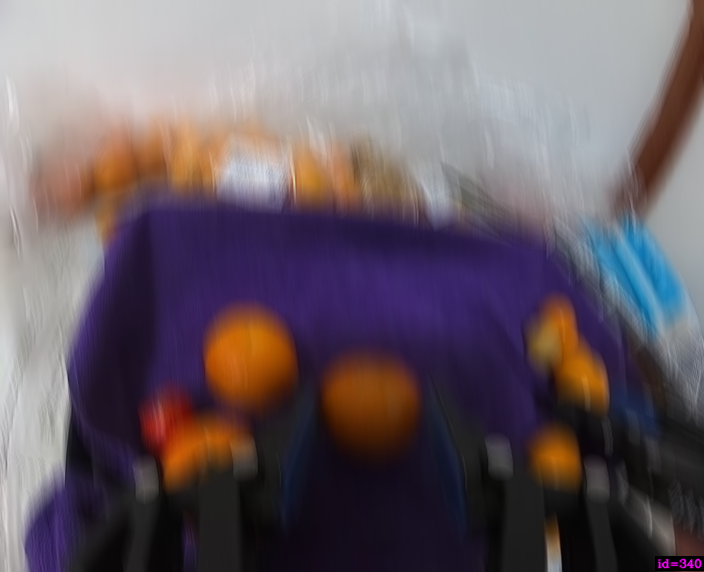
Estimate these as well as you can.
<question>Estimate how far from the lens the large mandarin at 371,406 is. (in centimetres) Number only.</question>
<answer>11.2</answer>
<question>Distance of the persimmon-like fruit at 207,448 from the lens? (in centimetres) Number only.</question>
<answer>8.8</answer>
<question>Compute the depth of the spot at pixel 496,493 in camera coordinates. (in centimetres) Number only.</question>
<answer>6.3</answer>
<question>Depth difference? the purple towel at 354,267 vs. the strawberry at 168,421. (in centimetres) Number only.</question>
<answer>12.1</answer>
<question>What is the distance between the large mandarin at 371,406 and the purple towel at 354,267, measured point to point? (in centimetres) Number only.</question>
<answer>12.5</answer>
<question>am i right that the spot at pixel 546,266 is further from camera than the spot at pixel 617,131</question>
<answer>No</answer>
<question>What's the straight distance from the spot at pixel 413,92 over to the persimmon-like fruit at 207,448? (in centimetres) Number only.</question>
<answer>34.5</answer>
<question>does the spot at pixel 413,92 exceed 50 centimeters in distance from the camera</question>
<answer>No</answer>
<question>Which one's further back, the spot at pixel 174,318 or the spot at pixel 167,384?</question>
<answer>spot at pixel 174,318</answer>
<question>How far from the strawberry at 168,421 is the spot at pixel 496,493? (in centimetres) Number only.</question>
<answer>11.0</answer>
